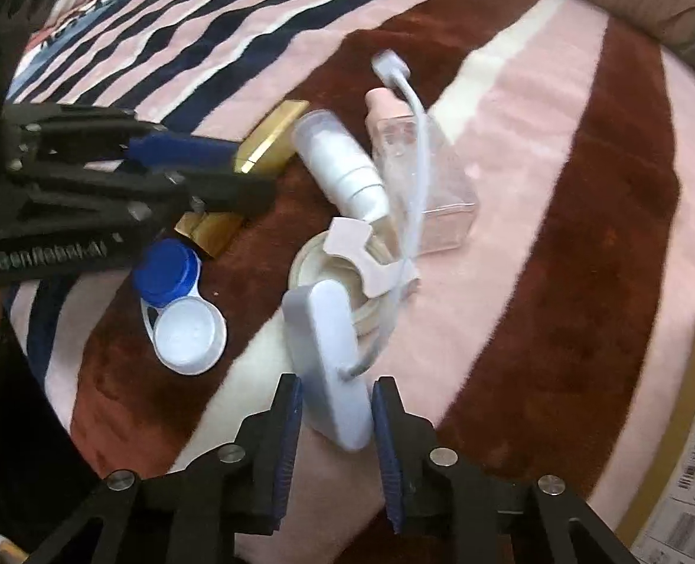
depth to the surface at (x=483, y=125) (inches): 7
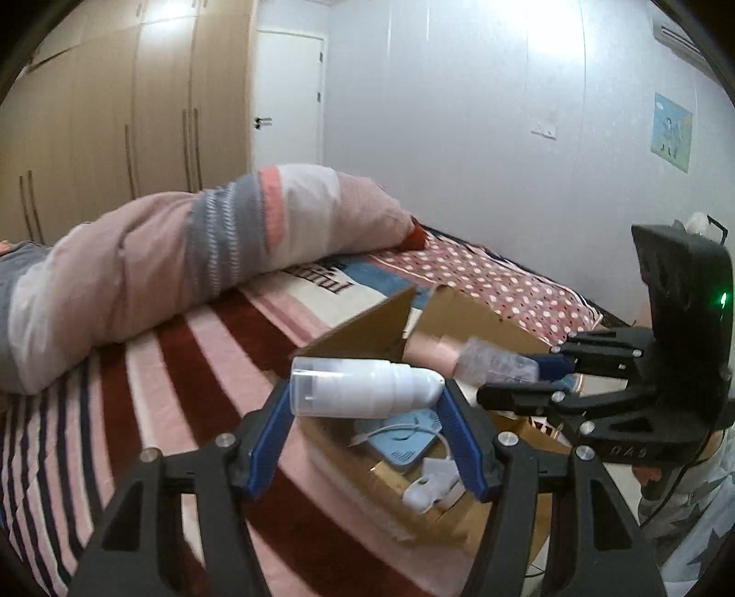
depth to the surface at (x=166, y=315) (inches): 18
